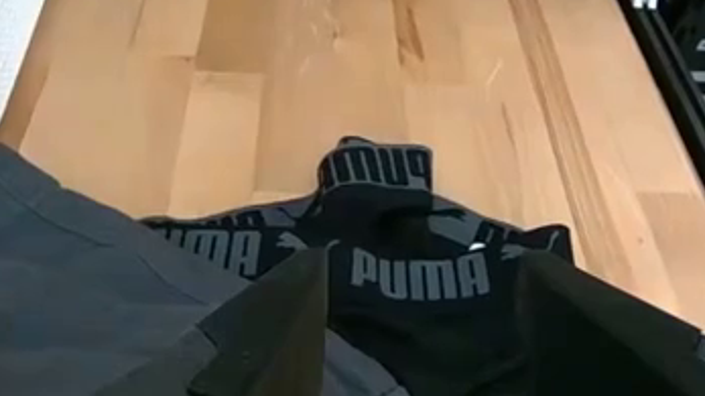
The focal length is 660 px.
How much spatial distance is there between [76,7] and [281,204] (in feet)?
0.774

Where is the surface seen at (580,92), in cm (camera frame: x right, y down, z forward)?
(16.1, -7.5, 46.4)

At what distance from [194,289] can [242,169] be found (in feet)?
0.383

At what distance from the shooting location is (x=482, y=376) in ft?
0.951

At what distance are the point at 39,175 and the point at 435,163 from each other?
0.225 meters

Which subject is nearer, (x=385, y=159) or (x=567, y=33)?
(x=385, y=159)

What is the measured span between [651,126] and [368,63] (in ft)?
0.651

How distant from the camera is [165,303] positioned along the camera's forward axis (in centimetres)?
28.4

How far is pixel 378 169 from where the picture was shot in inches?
14.12

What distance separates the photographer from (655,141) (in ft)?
1.447

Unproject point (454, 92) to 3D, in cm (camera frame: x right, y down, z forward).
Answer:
(6.9, -7.3, 45.0)

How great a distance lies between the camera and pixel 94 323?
0.267m

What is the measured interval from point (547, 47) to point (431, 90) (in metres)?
0.107

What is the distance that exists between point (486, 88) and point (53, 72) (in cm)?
29.2

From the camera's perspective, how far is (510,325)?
317 mm

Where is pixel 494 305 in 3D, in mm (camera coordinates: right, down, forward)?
(70, 53, 326)

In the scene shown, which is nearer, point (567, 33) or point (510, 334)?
point (510, 334)

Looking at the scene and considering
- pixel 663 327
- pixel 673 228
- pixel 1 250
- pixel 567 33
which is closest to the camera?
pixel 663 327

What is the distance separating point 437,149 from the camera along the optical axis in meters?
0.417

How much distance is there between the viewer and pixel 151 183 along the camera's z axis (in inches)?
15.01

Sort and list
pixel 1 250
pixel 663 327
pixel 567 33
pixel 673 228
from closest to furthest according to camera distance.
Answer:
1. pixel 663 327
2. pixel 1 250
3. pixel 673 228
4. pixel 567 33

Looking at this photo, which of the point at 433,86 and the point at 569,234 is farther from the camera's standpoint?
the point at 433,86

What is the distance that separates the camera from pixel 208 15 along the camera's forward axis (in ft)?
1.560
